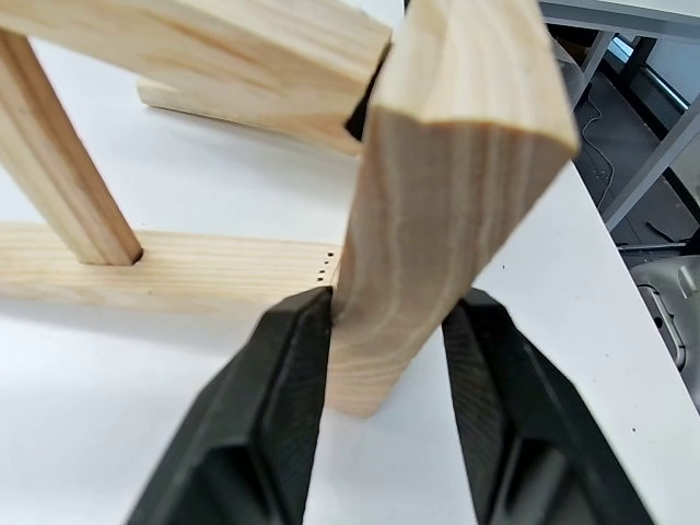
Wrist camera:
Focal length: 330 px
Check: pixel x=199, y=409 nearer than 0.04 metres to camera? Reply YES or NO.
NO

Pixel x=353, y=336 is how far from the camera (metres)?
From the viewpoint of this photo, pixel x=353, y=336 is 0.094 metres away.

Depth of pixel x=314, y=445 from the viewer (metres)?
The camera sees pixel x=314, y=445 at a depth of 0.074 metres.

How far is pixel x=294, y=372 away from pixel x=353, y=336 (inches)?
Pixel x=353, y=336 lies at a distance from pixel x=294, y=372 of about 1.3 inches.

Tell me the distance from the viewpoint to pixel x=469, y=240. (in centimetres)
Pixel x=469, y=240 sits 6.0 centimetres from the camera.

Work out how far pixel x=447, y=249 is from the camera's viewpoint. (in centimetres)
The depth of pixel x=447, y=249 is 6.2 centimetres.

